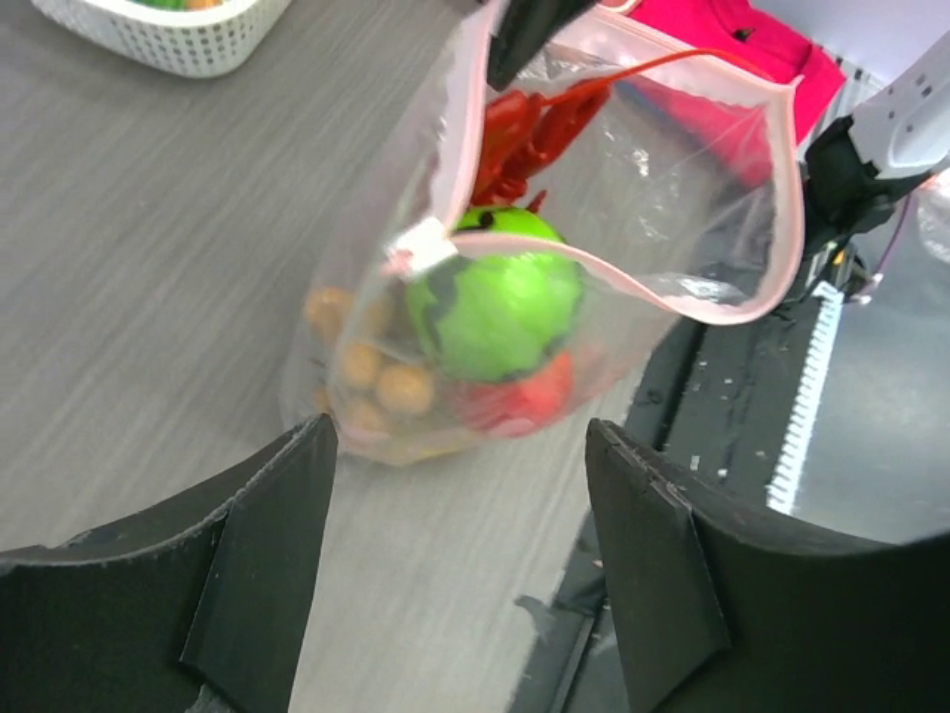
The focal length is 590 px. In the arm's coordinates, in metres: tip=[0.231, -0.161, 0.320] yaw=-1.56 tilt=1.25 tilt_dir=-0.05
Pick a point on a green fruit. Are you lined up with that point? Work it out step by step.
Green fruit: pixel (490, 318)
Spot straight below the gripper: (389, 532)
Gap right in the image ≈ 0.022 m
Gap up in the image ≈ 0.062 m
Image right, in the arm's axes = (cos(yaw), sin(yaw)) = (cos(-1.56), sin(-1.56)) = (0.011, -1.000)
Image up, in the arm's axes = (-sin(yaw), cos(yaw)) = (1.000, 0.011)
Move = gap right × image right + gap up × image up = 0.022 × (0.011, -1.000) + 0.062 × (1.000, 0.011) = (0.062, -0.021) m
Target = tip + move = (0.231, -0.161) + (0.062, -0.021) = (0.293, -0.182) m
Distance to move = √(0.062² + (-0.021)²) = 0.065 m
Lined up (within 0.02 m)? 0.065 ≥ 0.02, so no
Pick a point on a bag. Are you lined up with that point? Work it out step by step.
Bag: pixel (520, 245)
Spot straight below the gripper: (389, 532)
Gap right in the image ≈ 0.016 m
Gap up in the image ≈ 0.054 m
Image right, in the arm's axes = (cos(yaw), sin(yaw)) = (cos(-1.56), sin(-1.56)) = (0.011, -1.000)
Image up, in the arm's axes = (-sin(yaw), cos(yaw)) = (1.000, 0.011)
Move = gap right × image right + gap up × image up = 0.016 × (0.011, -1.000) + 0.054 × (1.000, 0.011) = (0.054, -0.015) m
Target = tip + move = (0.231, -0.161) + (0.054, -0.015) = (0.285, -0.176) m
Distance to move = √(0.054² + (-0.015)²) = 0.056 m
Lined up (within 0.02 m)? 0.056 ≥ 0.02, so no
